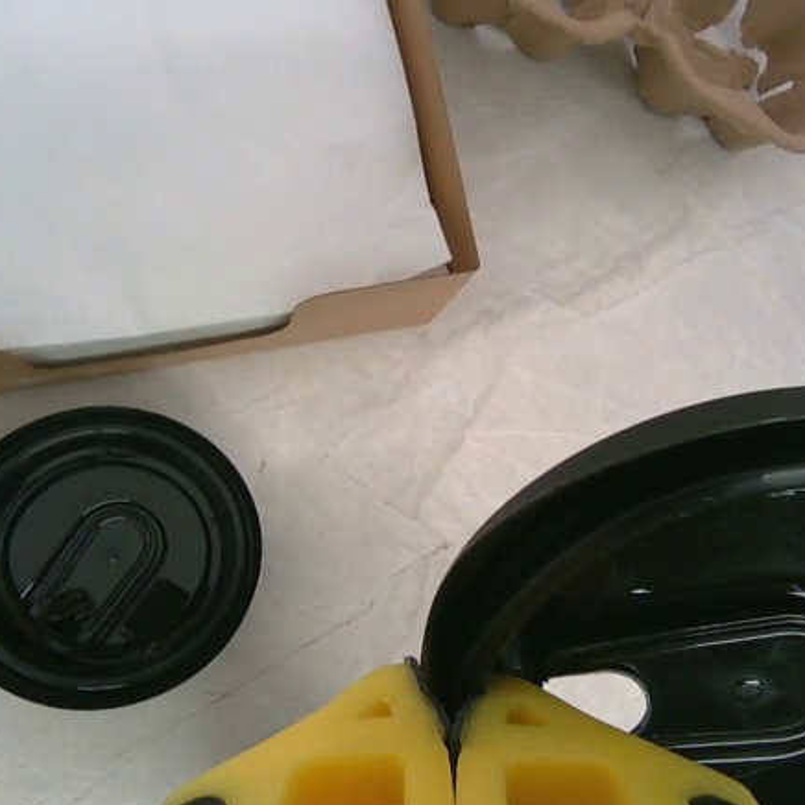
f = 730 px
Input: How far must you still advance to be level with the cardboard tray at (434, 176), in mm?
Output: 199 mm ahead.
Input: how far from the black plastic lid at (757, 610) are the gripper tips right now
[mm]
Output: Roughly 45 mm.
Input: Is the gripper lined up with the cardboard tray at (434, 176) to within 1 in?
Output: No.
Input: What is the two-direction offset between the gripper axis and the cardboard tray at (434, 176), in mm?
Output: Go 6 mm left and 46 mm up.
